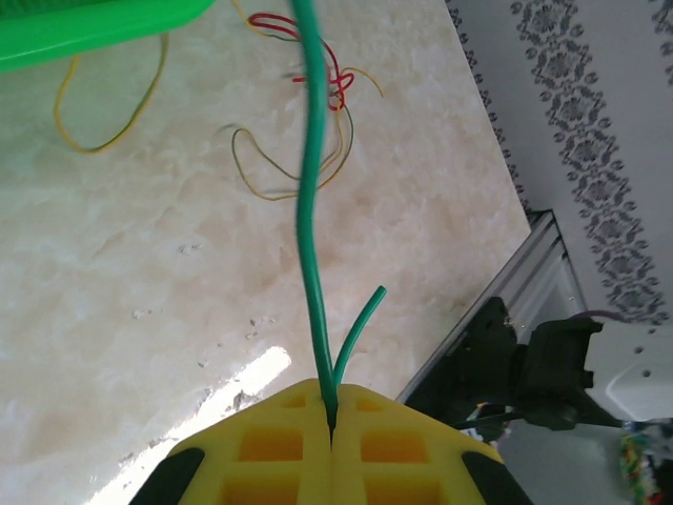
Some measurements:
[request] Determine if the green basket at x=40, y=31 is positioned left of the end effector. True or false?
[reply] true
[request] Forward gap along the gripper's axis between gripper tips and the green basket at x=40, y=31?
[reply] approx. 10.9 cm
